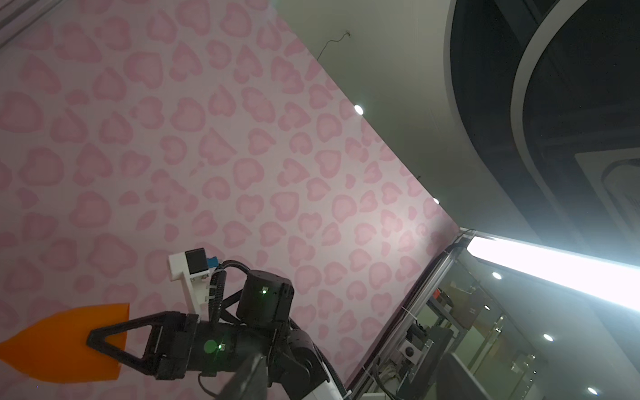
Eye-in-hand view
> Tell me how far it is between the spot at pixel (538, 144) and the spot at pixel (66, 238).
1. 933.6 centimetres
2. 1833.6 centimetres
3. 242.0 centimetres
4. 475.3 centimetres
3
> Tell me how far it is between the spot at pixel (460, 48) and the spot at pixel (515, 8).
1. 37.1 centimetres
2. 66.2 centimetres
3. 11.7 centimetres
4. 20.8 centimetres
1
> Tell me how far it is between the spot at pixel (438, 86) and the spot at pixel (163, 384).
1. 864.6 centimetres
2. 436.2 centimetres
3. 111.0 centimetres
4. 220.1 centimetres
4
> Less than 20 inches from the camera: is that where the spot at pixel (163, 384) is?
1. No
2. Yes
1
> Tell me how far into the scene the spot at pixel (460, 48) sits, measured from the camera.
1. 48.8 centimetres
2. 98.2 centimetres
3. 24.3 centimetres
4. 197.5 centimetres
4
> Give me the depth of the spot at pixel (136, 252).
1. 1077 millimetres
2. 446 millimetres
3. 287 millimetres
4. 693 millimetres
4
